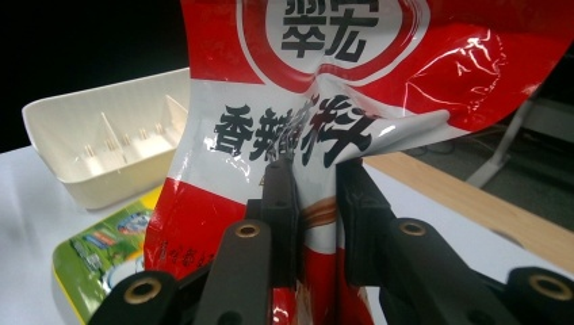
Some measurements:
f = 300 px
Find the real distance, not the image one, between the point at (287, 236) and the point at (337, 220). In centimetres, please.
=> Best guess: 1.4 centimetres.
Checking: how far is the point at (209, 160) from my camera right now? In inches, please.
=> 6.2 inches.
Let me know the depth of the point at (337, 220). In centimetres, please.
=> Approximately 7.8 centimetres.
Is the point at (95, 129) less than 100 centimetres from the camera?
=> Yes.
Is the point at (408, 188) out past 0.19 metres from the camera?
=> Yes.
